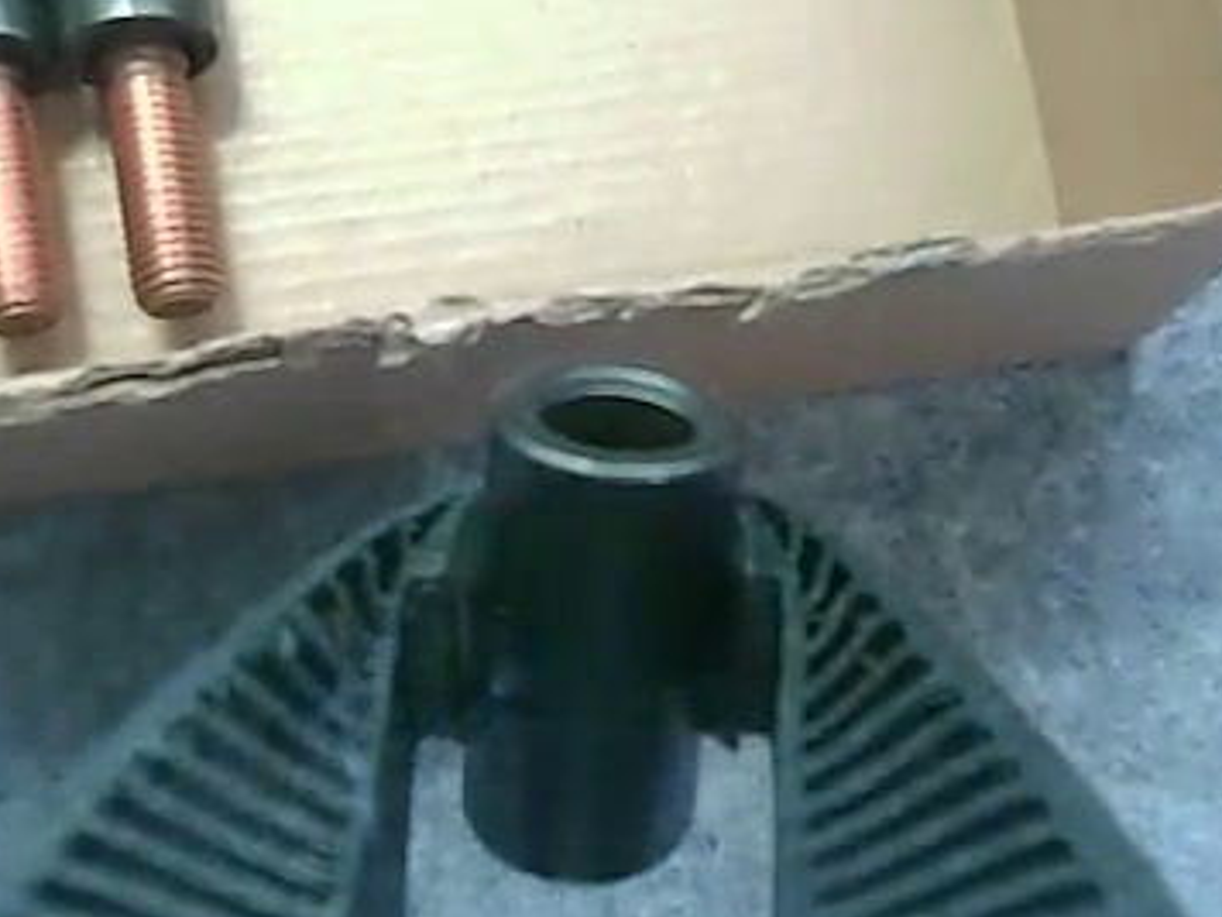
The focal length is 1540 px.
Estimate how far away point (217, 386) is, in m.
0.130
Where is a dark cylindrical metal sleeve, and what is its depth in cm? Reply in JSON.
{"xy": [598, 540], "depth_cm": 11.2}
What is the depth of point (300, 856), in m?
0.086
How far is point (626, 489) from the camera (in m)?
0.111
